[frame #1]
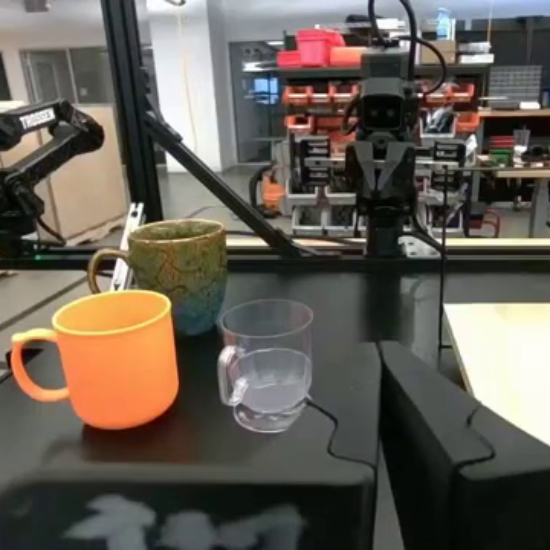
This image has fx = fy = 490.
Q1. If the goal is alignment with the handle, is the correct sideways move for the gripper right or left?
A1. Left

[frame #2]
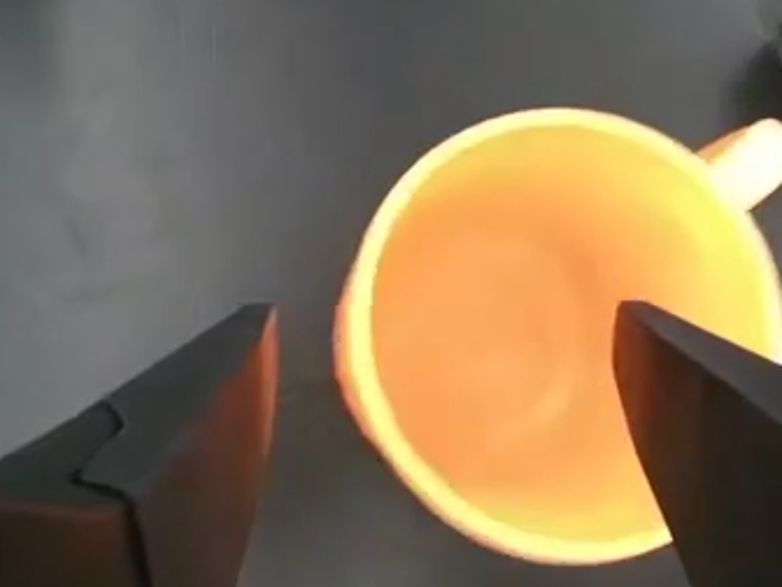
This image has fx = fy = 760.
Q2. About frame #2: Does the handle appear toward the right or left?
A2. Right

